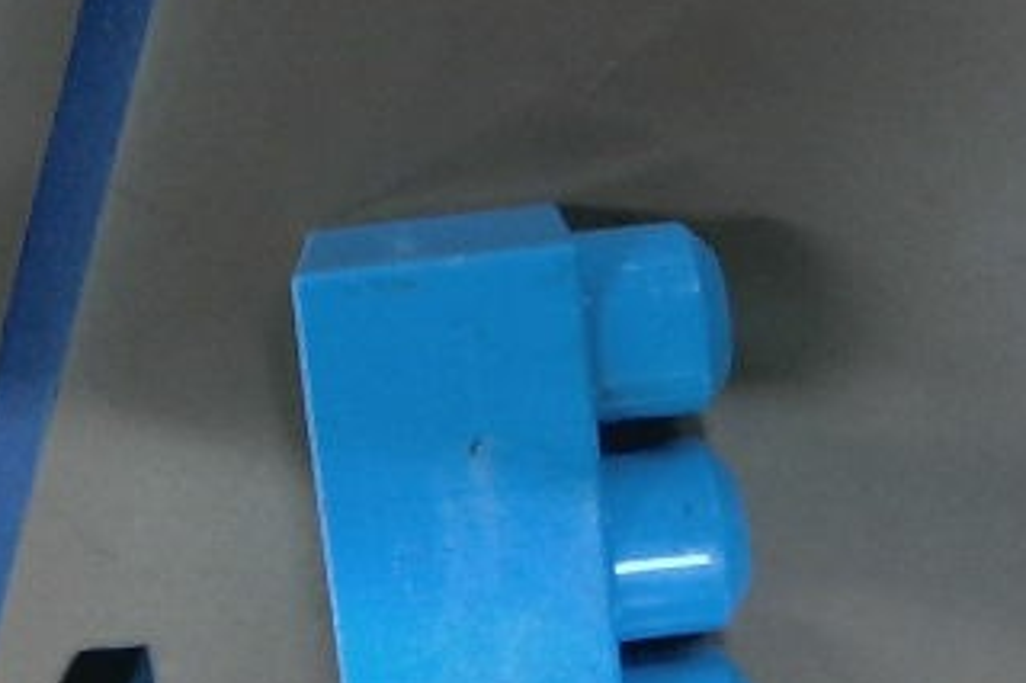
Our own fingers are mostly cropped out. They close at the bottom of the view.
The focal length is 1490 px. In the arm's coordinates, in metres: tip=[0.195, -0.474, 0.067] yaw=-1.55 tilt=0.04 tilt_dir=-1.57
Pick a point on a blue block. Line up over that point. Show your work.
Blue block: at (495, 588)
Where the gripper would land: (587, 546)
Error right in the picture ~ -0.012 m
Error up in the picture ~ -0.005 m
Picture right, in the arm's axes = (cos(yaw), sin(yaw)) = (cos(-1.55), sin(-1.55)) = (0.021, -1.000)
Picture up, in the arm's axes = (-sin(yaw), cos(yaw)) = (1.000, 0.021)
Move = error right * picture right + error up * picture up = -0.012 * (0.021, -1.000) + (-0.005) * (1.000, 0.021) = (-0.005, 0.012) m
Goal = tip + move = (0.195, -0.474) + (-0.005, 0.012) = (0.190, -0.462) m
Distance to move = sqrt((-0.005)**2 + 0.012**2) = 0.013 m
Already lined up (within 0.02 m)? 0.013 < 0.02, so yes
